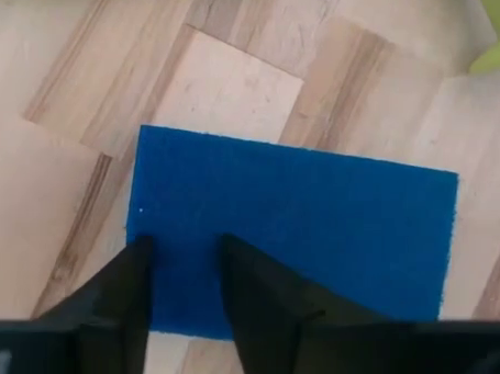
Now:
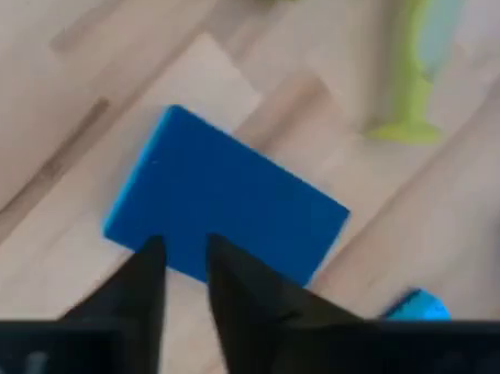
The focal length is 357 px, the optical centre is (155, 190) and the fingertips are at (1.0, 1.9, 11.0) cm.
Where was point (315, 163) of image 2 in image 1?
[407, 138]
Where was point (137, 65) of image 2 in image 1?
[130, 100]
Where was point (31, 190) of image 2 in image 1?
[53, 290]
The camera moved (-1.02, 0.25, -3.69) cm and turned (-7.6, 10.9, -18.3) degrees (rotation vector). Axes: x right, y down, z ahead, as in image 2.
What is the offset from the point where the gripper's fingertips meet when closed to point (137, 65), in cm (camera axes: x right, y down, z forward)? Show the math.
In image 1: (130, 100)
Lens distortion: small
With the camera's turn undone = (130, 100) rotated by (7.6, -10.9, 18.3) degrees = (98, 30)
Disparity in x = 98 − 137 = -39 px
Pixels from centre = 98 − 155 = -57 px
Depth = (focal length × move right − pixels from centre × move ahead) ÷ disparity = (357 × (-1.02) − (-57) × (-3.69)) ÷ (-39) = (-364.14 − 210.33) ÷ (-39) = -574.47 ÷ (-39) = 14.7 cm
Right of the camera = (x − centre x) × depth ÷ focal length = (137 − 155) × 14.7 ÷ 357 = -0.7 cm
Down from the camera = (y − centre y) × depth ÷ focal length = (65 − 190) × 14.7 ÷ 357 = -5.1 cm
From the fingertips = (right, down, depth) − fingertips = (-0.7, -5.1, 14.7) − (1.0, 1.9, 11.0) = (-1.7, -7.0, 3.7) cm
Would the fingertips close on that exact spot? no
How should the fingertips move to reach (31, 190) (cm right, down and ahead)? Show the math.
In image 1: (53, 290)
Lens distortion: small
With the camera's turn undone = (53, 290) rotated by (7.6, -10.9, 18.3) degrees = (-42, 197)
Disparity in x = -42 − 31 = -73 px
Pixels from centre = -42 − 155 = -197 px
Depth = (focal length × move right − pixels from centre × move ahead) ÷ disparity = (357 × (-1.02) − (-197) × (-3.69)) ÷ (-73) = (-364.14 − 726.93) ÷ (-73) = -1091.07 ÷ (-73) = 14.9 cm
Right of the camera = (x − centre x) × depth ÷ focal length = (31 − 155) × 14.9 ÷ 357 = -5.2 cm
Down from the camera = (y − centre y) × depth ÷ focal length = (190 − 190) × 14.9 ÷ 357 = 0.0 cm
From the fingertips = (right, down, depth) − fingertips = (-5.2, 0.0, 14.9) − (1.0, 1.9, 11.0) = (-6.2, -1.9, 3.9) cm
Would the fingertips close on that exact spot? no
